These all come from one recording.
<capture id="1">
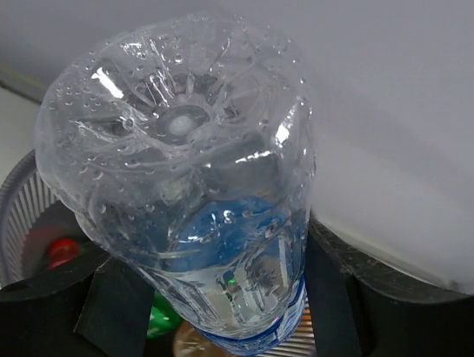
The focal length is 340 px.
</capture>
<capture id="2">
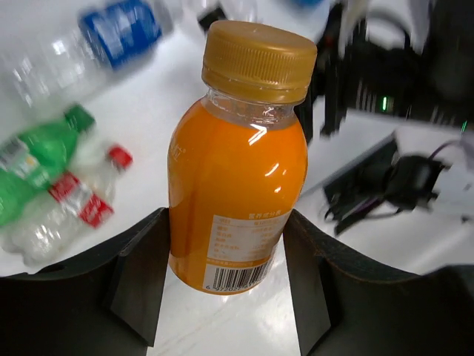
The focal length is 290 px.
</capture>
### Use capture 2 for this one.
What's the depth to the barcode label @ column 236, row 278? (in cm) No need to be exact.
13 centimetres

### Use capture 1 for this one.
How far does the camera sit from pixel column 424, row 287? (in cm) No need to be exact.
7 centimetres

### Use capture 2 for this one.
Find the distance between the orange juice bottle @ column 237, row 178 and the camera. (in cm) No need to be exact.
10 centimetres

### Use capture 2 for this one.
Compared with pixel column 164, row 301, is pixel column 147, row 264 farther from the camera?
nope

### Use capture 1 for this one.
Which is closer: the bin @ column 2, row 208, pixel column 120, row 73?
pixel column 120, row 73

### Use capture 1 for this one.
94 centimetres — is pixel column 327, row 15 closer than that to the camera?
yep

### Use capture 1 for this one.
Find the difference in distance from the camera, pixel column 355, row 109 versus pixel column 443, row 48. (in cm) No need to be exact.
10 centimetres

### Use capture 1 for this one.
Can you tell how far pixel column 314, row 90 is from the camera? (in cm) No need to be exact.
47 centimetres

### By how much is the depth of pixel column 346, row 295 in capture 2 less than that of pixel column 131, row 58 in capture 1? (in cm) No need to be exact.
10 centimetres

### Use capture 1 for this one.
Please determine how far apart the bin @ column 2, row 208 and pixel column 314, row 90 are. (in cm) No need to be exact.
38 centimetres

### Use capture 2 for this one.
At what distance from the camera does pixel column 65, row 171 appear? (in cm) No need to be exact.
32 centimetres

